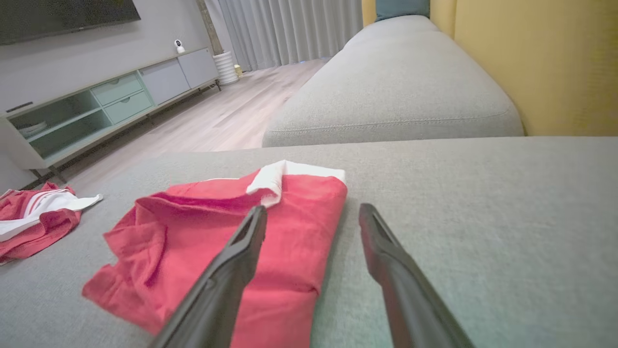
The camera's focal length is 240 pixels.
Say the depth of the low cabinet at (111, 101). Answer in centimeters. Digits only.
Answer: 181.7
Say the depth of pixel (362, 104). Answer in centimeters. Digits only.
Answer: 51.9
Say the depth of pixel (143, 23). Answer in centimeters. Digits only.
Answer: 232.4
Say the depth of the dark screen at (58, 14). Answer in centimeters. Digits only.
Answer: 163.5
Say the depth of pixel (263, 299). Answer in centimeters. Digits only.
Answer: 13.6
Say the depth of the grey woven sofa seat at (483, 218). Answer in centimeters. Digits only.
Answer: 18.0
